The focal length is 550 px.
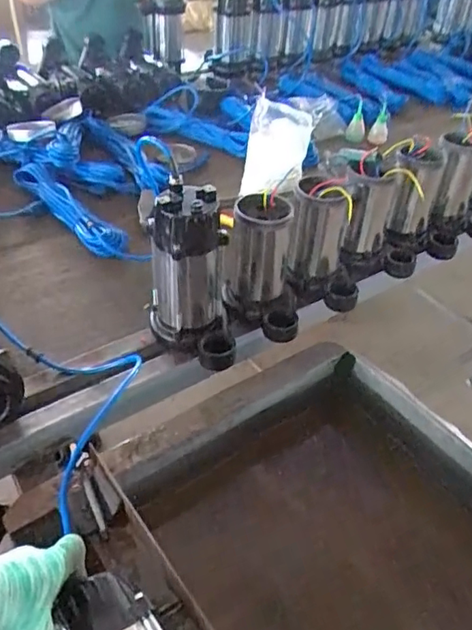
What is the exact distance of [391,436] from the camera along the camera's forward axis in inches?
31.76

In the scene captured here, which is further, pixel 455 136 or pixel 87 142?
pixel 87 142

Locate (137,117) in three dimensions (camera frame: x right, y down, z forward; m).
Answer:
(-0.263, -0.528, 1.463)

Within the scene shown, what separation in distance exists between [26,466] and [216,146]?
943 mm

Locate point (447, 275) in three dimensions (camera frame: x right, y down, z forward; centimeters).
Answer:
(78.4, -14.8, 203.1)

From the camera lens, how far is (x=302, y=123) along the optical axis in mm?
1124

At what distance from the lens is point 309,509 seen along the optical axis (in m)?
0.79

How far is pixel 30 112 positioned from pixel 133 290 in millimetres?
865

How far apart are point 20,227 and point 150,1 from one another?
3.127 feet

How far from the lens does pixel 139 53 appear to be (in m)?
1.82

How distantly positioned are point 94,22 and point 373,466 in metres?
1.77

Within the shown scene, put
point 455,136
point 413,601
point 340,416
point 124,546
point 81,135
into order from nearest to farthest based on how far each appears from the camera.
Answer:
point 124,546 → point 413,601 → point 340,416 → point 455,136 → point 81,135

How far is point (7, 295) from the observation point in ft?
3.25

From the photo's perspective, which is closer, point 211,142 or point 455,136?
point 455,136

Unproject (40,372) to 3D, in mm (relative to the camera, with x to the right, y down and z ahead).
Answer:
(-289, 85, 804)

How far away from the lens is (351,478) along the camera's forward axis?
80.9 cm

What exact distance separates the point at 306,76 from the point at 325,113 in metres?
0.41

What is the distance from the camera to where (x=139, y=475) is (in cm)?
71.9

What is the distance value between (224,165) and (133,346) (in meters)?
0.64

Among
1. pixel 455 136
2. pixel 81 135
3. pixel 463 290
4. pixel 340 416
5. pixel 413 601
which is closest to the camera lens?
pixel 413 601

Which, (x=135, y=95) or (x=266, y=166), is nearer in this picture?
(x=266, y=166)

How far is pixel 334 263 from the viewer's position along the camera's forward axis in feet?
3.23

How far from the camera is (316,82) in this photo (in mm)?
1931
